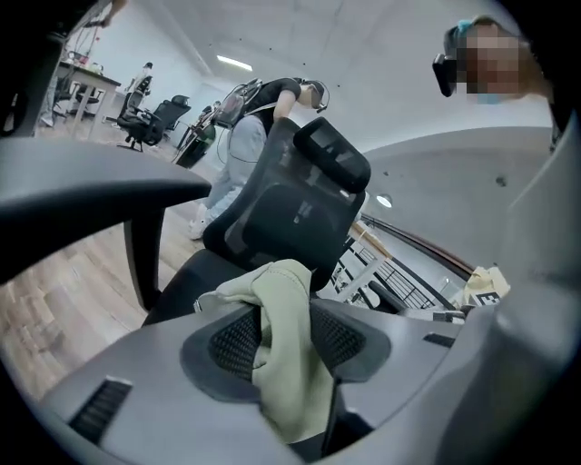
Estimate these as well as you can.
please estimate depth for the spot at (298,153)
45.7 centimeters.
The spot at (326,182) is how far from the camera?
51.3 centimeters.
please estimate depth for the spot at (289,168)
44.5 centimeters.
